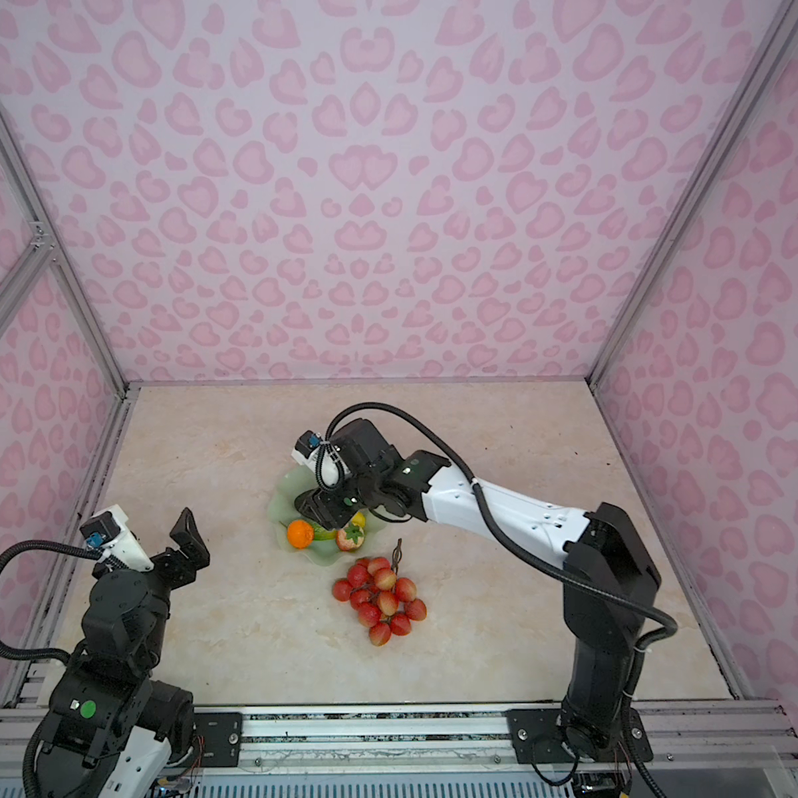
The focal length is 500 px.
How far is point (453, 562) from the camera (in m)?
0.937
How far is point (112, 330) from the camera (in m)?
1.153
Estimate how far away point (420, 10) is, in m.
0.728
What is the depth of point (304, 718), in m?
0.775
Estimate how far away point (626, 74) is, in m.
0.782
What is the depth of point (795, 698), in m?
0.756
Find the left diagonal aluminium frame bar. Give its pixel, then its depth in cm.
(38, 253), 90.4 cm
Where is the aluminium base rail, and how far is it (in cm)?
(717, 749), 74.1 cm
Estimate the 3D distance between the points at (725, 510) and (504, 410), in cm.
45.5
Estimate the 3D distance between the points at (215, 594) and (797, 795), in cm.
91.7
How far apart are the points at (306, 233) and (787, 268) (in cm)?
79.0
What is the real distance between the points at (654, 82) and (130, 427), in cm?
118.3
